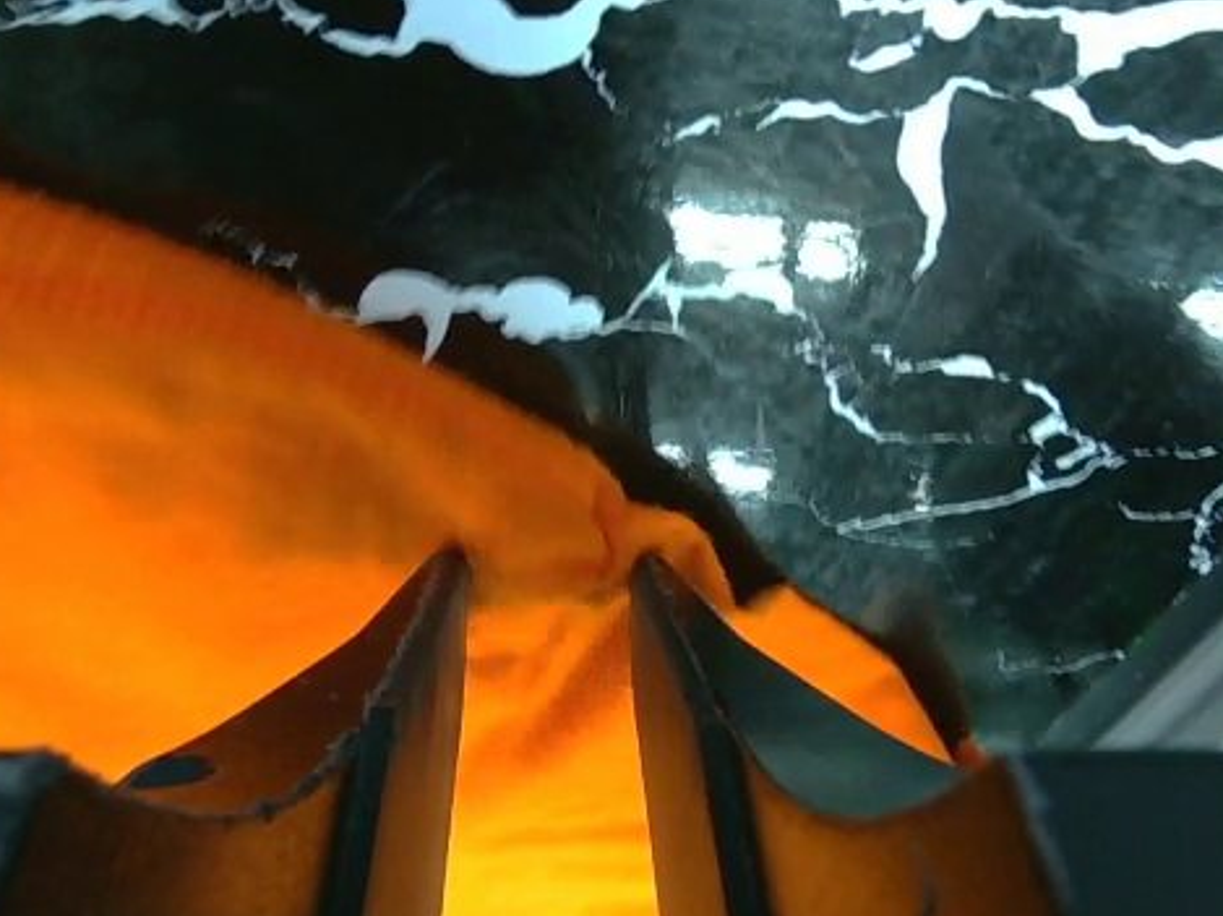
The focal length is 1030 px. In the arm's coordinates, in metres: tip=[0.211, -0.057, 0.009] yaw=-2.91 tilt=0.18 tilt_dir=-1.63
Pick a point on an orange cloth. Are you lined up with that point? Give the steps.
Orange cloth: at (58, 484)
Spot straight below the gripper: (545, 582)
Offset right in the picture ≈ -0.062 m
Offset up in the picture ≈ 0.024 m
Picture right, in the arm's axes = (cos(yaw), sin(yaw)) = (cos(-2.91), sin(-2.91)) = (-0.973, -0.230)
Picture up, in the arm's axes = (-sin(yaw), cos(yaw)) = (0.230, -0.973)
Move = offset right × picture right + offset up × picture up = -0.062 × (-0.973, -0.230) + 0.024 × (0.230, -0.973) = (0.066, -0.009) m
Goal = tip + move = (0.211, -0.057) + (0.066, -0.009) = (0.277, -0.066) m
Distance to move = √(0.066² + (-0.009)²) = 0.067 m
Lined up (within 0.02 m)? 0.067 ≥ 0.02, so no
